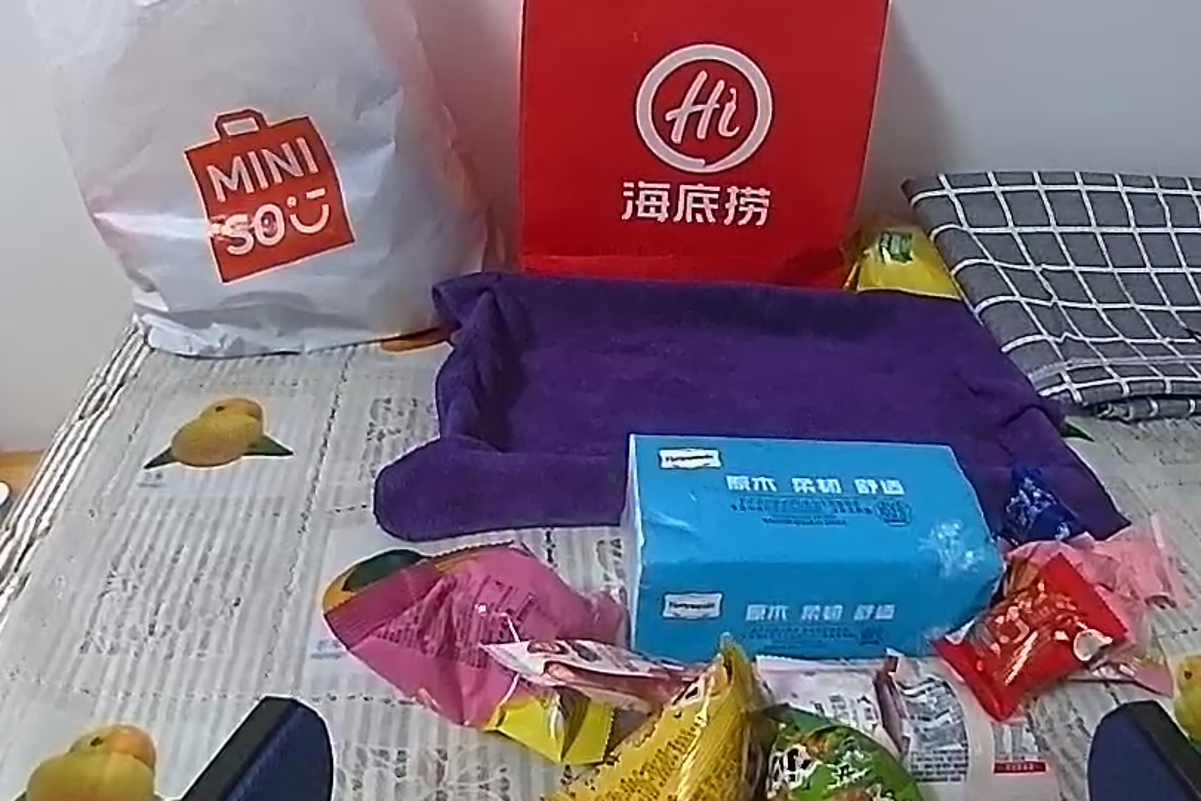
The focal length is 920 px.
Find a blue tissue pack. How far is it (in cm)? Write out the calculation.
Location: (772, 545)
Edge pixels: (627, 548), (998, 548)
Size in the image = 998 - 627 = 371 px
Physical size ≈ 15.6 cm
Depth = focal length × physical size / size in the image = 920 × 15.6 / 371 = 38.7 cm
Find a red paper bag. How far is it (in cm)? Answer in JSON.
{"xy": [698, 64], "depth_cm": 52.2}
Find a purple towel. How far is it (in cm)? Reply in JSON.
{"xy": [559, 364], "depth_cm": 56.2}
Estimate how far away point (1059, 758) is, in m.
0.352
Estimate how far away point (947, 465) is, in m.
0.416
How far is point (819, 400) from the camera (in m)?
0.557
